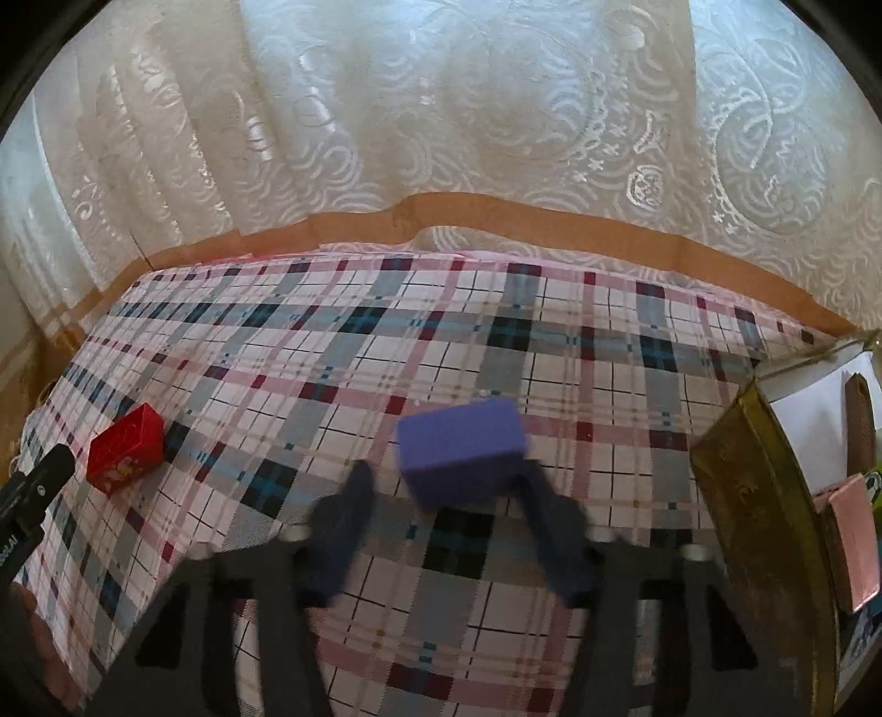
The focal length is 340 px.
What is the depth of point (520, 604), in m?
0.095
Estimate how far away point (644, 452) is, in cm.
12.6
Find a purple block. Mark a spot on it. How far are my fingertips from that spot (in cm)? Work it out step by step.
Where the fingertips would meet: at (447, 473), depth ≈ 12.9 cm
Purple block: at (461, 454), depth ≈ 9.6 cm
Ahead = object depth - fingertip depth = 9.6 - 12.9 = -3.3 cm
Right of the fingertips ≈ 0.4 cm
Down from the fingertips ≈ -1.5 cm
Straight-line distance = sqrt(ahead^2 + right^2 + down^2) = sqrt((-3.3)^2 + 0.4^2 + (-1.5)^2) = 3.6 cm
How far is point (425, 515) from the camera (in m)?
0.120
